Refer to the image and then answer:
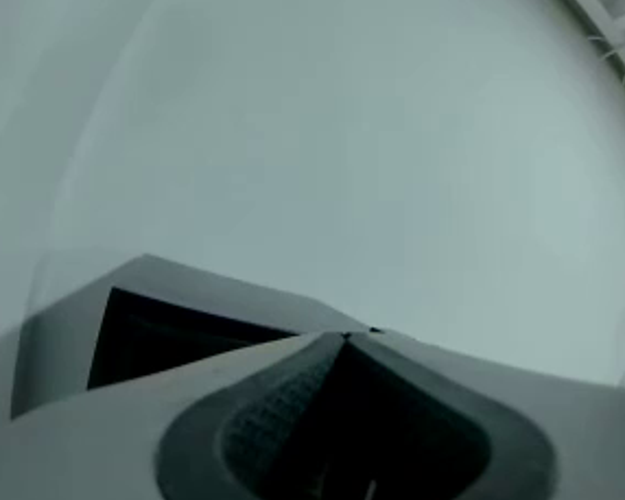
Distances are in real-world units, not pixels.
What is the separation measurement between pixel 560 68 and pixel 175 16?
162.7cm

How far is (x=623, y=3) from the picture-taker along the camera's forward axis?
1015 millimetres

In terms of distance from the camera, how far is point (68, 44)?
0.466m

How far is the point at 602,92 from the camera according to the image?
133.7 cm

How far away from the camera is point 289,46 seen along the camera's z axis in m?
0.677

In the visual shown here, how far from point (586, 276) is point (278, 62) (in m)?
1.597

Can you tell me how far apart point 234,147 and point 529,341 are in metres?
1.220

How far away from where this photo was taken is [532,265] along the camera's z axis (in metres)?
1.085

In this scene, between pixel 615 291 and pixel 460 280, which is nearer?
pixel 460 280

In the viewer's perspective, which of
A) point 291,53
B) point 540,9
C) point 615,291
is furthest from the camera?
point 615,291

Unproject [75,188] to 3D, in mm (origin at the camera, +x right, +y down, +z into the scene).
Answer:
(-453, -94, 555)

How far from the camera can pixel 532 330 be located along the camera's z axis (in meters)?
1.116

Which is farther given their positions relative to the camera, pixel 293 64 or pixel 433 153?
pixel 433 153

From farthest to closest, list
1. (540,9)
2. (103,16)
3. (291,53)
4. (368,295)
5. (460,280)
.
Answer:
(540,9)
(460,280)
(368,295)
(291,53)
(103,16)

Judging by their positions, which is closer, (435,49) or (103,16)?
(103,16)

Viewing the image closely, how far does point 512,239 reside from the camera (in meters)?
1.026

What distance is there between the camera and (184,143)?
625 mm

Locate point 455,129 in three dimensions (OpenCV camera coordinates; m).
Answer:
(0.436, -0.351, 0.891)

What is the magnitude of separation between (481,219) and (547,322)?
0.596 m

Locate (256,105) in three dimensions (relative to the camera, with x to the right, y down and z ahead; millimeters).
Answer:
(-127, -311, 669)

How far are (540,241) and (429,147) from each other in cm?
64.8

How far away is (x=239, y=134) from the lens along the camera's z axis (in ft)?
2.176

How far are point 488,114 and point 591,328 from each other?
1.227 meters
